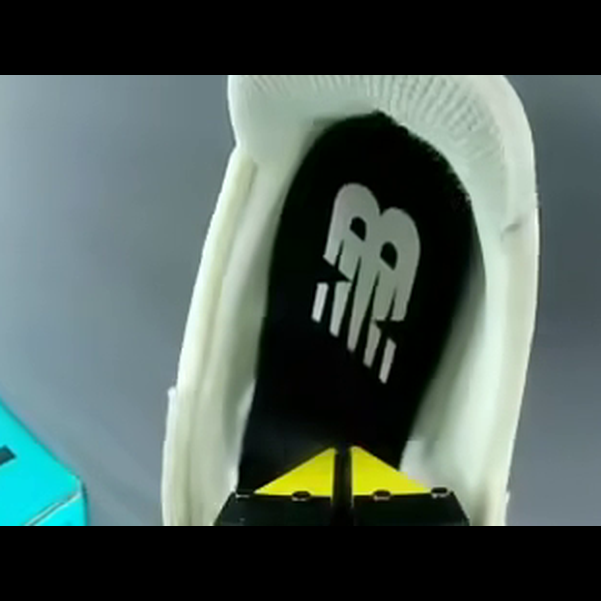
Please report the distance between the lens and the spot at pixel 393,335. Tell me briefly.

About 0.128 m.

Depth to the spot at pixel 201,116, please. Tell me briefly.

It's 0.173 m away.

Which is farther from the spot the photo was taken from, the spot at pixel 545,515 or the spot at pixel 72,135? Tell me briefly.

The spot at pixel 72,135 sits farther back.

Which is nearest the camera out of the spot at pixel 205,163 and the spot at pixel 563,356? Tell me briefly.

Going with the spot at pixel 563,356.

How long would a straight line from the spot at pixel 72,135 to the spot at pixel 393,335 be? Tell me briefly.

My estimate is 0.211 m.

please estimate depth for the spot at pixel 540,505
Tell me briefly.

I'd say 0.150 m.

